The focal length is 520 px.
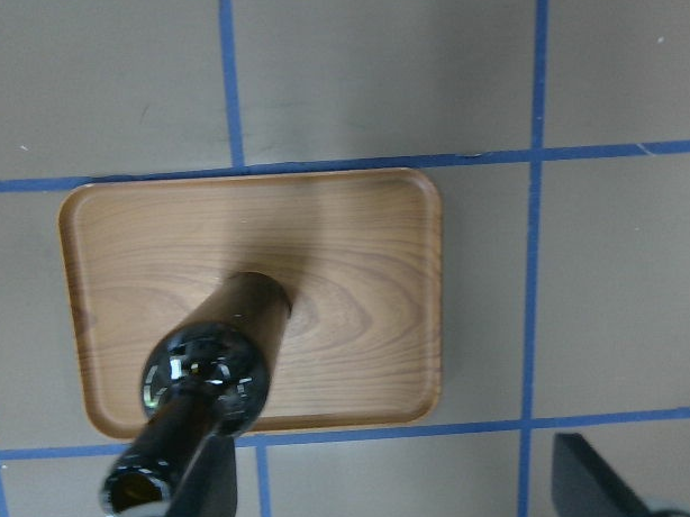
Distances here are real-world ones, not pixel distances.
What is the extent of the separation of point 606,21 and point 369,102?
0.20 meters

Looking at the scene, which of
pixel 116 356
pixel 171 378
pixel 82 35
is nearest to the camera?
pixel 171 378

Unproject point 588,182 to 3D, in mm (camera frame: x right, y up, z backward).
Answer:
(204, 64, -436)

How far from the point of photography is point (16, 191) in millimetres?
428

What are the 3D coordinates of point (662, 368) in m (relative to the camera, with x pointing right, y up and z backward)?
(0.289, -0.100, -0.470)

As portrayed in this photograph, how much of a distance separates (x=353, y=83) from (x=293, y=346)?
0.744ft

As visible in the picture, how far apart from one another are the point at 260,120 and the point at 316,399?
9.69 inches

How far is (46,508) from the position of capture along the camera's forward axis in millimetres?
487

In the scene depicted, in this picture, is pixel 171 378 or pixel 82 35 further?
pixel 82 35

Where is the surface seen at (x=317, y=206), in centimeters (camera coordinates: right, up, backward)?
(-2.3, 4.3, -43.4)

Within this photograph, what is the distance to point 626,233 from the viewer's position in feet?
1.46

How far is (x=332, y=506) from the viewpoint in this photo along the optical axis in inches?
19.35

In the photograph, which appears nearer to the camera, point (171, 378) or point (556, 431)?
point (171, 378)

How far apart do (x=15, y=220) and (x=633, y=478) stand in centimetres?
60.1

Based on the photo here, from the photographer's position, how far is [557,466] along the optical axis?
0.14 meters

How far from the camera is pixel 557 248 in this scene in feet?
1.46

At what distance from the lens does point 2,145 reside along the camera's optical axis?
16.58 inches

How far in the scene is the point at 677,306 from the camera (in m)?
0.46

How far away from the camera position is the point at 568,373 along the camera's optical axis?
0.47 m

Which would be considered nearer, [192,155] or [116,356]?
[192,155]

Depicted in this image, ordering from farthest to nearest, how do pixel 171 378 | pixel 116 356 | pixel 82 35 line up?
pixel 116 356 > pixel 82 35 > pixel 171 378

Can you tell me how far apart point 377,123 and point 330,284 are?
0.459 feet

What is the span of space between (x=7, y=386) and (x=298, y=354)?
0.849 feet
